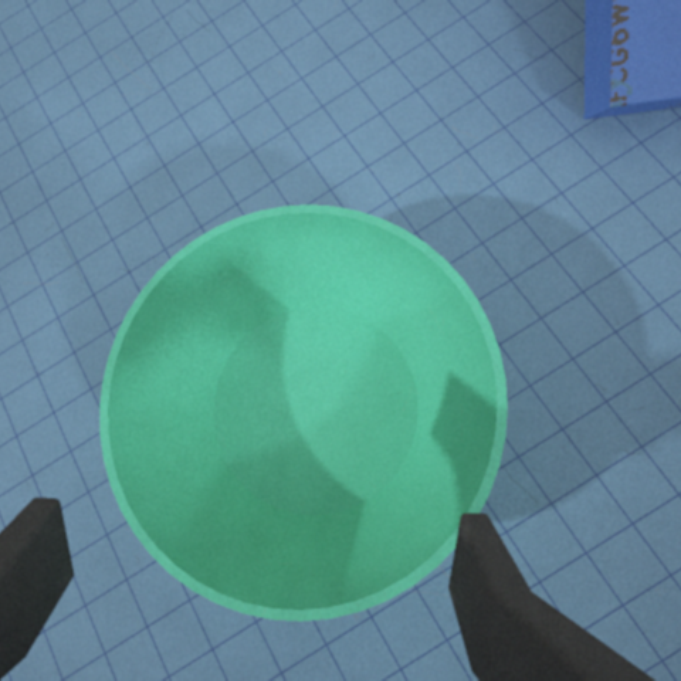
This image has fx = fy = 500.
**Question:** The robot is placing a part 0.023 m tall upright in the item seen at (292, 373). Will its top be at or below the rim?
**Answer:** yes

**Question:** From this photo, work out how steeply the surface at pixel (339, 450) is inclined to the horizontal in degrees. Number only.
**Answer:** 0

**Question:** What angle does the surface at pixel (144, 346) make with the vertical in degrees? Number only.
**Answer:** 21

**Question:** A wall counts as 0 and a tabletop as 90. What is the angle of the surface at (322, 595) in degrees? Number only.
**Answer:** 17

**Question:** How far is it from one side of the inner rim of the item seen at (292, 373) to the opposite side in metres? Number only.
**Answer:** 0.112

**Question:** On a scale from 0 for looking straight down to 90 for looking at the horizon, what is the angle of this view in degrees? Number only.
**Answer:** 14

